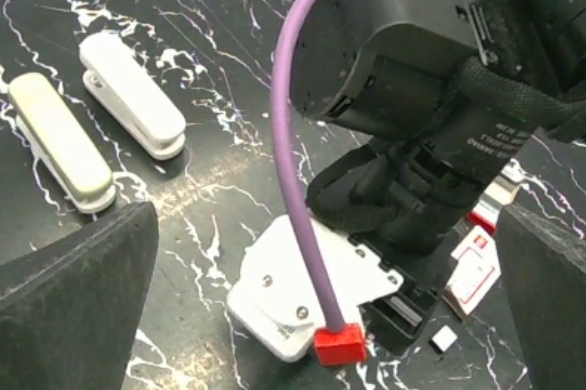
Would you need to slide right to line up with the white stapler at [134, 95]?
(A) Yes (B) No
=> B
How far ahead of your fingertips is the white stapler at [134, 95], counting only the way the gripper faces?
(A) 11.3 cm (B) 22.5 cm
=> B
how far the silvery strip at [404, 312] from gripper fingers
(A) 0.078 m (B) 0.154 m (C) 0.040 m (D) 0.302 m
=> B
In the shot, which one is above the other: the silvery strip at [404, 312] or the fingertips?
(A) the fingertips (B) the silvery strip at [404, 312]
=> A
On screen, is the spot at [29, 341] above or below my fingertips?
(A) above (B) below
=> B
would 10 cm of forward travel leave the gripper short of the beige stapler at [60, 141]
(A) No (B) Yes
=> B
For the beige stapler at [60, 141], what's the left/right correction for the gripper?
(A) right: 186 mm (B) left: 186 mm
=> B
